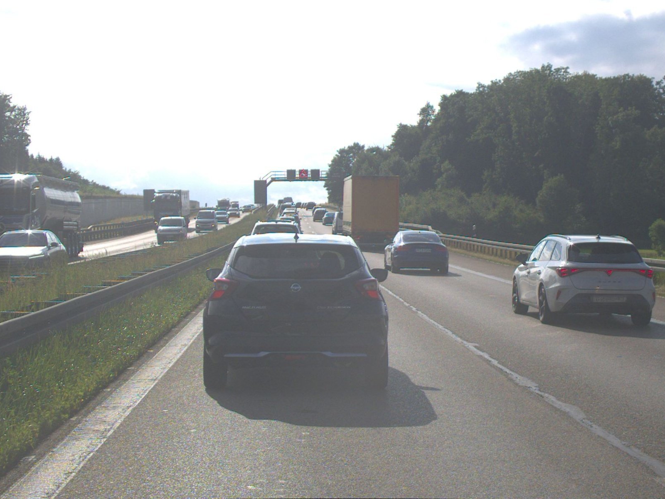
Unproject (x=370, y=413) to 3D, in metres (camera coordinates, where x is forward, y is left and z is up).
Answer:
(11.88, -0.32, -1.36)

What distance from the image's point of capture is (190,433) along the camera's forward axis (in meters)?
10.5

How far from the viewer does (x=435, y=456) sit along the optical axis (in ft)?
31.5

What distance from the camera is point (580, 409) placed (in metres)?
12.2

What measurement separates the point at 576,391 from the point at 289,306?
2911mm

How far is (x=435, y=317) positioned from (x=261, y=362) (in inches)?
461

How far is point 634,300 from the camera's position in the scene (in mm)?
21886

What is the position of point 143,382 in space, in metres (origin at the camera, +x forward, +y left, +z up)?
(14.09, 1.87, -1.30)

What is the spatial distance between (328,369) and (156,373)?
2.36 m

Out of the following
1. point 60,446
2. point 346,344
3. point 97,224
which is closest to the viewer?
point 60,446

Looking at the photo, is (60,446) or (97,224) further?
(97,224)

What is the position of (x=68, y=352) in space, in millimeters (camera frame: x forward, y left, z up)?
(12855, 2383, -926)

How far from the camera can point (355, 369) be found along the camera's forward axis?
43.0 ft

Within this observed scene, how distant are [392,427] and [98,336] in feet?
17.3

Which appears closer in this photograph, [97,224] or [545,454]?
[545,454]

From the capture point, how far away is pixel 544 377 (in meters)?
14.8

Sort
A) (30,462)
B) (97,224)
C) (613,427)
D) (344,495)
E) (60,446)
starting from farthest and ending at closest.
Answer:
1. (97,224)
2. (613,427)
3. (60,446)
4. (30,462)
5. (344,495)

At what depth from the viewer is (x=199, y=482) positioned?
8.68m

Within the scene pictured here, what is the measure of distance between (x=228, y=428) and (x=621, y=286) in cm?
1219

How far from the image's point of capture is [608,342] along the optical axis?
63.8ft

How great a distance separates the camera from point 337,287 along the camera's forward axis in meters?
12.8

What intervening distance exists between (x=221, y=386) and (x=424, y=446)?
339 centimetres

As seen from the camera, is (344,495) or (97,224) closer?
(344,495)
